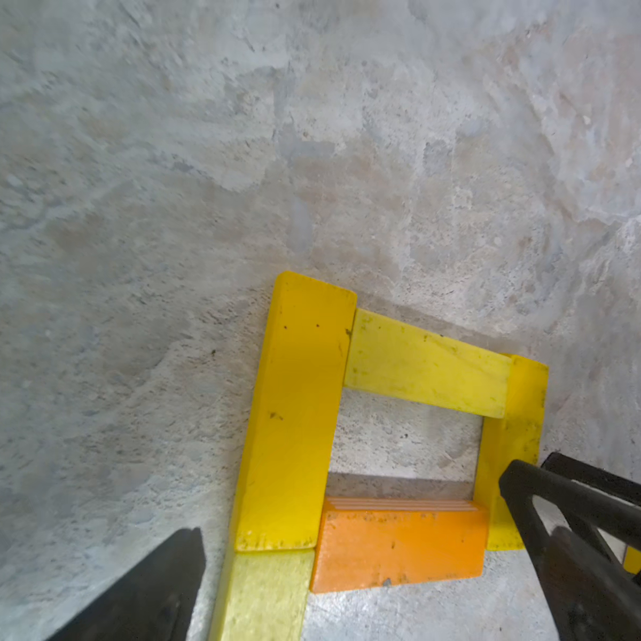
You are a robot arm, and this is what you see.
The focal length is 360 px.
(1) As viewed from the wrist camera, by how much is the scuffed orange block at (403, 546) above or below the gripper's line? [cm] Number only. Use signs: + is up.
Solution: -4.8
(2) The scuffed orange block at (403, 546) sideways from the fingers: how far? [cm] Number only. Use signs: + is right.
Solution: 1.2
